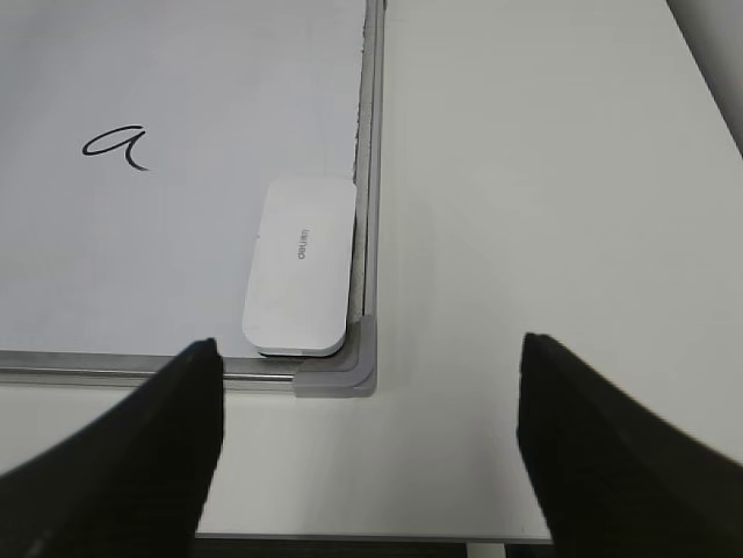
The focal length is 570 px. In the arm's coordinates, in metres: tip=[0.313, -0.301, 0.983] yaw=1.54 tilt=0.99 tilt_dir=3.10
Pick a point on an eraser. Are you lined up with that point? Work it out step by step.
Eraser: pixel (300, 265)
Where the gripper would land if lowered vertically: (357, 521)
Gap right in the image ≈ -0.037 m
Gap up in the image ≈ 0.148 m
Image right, in the arm's axes = (cos(yaw), sin(yaw)) = (cos(1.54), sin(1.54)) = (0.031, 1.000)
Image up, in the arm's axes = (-sin(yaw), cos(yaw)) = (-1.000, 0.031)
Move = gap right * image right + gap up * image up = -0.037 * (0.031, 1.000) + 0.148 * (-1.000, 0.031) = (-0.149, -0.032) m
New position = tip + move = (0.313, -0.301) + (-0.149, -0.032) = (0.164, -0.333) m
Length of the move = sqrt((-0.149)^2 + (-0.032)^2) = 0.152 m
Lined up (within 0.02 m)? 0.152 >= 0.02, so no
